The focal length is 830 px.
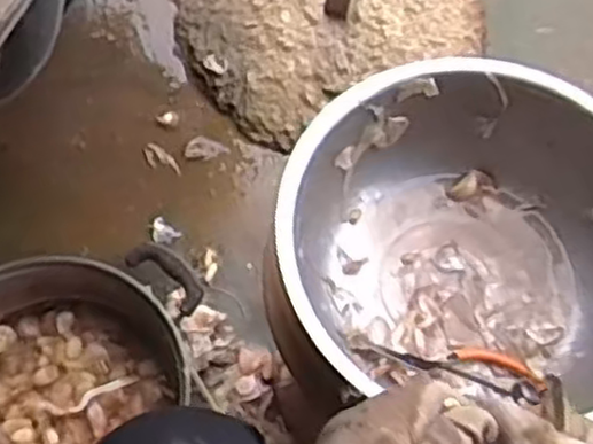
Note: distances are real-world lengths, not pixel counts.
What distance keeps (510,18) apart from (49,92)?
75.2 centimetres

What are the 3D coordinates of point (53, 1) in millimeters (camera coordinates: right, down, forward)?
(-210, -189, 716)

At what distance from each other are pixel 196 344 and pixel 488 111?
17.20 inches

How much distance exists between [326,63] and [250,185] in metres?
0.195

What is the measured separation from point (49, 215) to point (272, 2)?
42.2 centimetres

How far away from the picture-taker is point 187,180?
42.31 inches

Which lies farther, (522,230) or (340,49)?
(340,49)

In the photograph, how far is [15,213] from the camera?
3.419 ft

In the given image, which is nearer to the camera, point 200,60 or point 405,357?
point 405,357

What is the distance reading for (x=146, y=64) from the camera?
45.00 inches

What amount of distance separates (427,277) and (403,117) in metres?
0.140

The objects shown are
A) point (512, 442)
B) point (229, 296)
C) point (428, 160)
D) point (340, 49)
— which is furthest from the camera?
point (340, 49)

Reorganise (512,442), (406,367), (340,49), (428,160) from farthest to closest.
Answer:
(340,49)
(428,160)
(406,367)
(512,442)

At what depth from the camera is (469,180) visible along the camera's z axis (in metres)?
0.775

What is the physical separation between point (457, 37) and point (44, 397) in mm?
736

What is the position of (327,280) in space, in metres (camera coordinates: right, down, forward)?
(0.026, 0.050, 0.713)

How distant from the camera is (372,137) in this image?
28.58 inches

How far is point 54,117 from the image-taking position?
43.14 inches

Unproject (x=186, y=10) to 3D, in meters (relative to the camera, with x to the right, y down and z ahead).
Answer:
(-0.155, -0.295, 1.179)

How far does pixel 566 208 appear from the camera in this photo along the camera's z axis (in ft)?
2.488

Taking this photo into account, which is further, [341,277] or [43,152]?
[43,152]

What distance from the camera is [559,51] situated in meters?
1.360

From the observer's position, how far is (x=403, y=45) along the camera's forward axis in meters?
1.157
